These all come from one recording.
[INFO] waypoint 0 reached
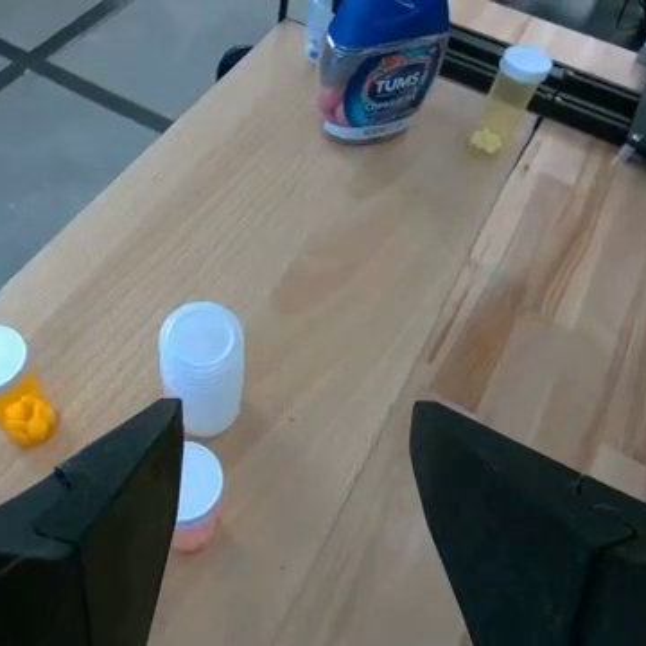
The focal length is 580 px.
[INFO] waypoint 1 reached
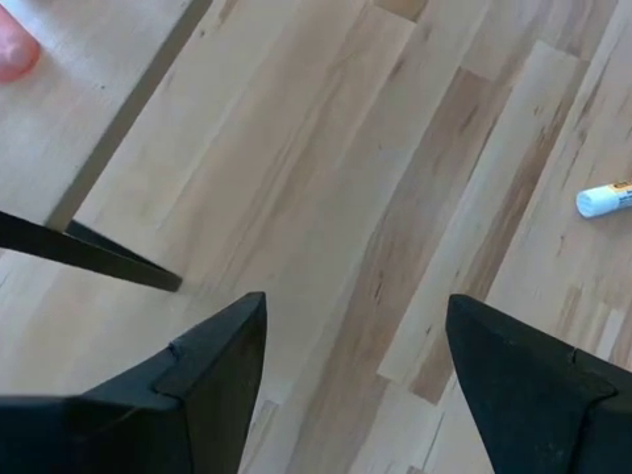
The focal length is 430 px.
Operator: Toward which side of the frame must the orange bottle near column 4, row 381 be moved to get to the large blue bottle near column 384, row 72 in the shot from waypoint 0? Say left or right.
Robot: right
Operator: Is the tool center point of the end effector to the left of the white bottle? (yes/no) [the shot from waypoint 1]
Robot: yes
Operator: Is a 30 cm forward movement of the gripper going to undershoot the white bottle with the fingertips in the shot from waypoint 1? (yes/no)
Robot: no
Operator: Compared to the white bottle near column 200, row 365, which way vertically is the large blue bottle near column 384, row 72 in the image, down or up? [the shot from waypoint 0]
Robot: up
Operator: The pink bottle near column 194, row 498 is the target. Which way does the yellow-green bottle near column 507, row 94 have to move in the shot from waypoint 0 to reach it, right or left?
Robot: left
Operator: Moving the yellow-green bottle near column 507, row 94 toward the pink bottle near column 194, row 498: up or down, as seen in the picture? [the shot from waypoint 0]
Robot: down
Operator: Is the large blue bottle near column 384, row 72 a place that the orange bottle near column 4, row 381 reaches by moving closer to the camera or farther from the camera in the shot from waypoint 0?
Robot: farther
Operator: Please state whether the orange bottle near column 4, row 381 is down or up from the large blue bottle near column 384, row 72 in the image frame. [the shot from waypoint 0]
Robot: down
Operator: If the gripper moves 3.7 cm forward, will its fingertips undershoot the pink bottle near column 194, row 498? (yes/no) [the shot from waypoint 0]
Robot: yes
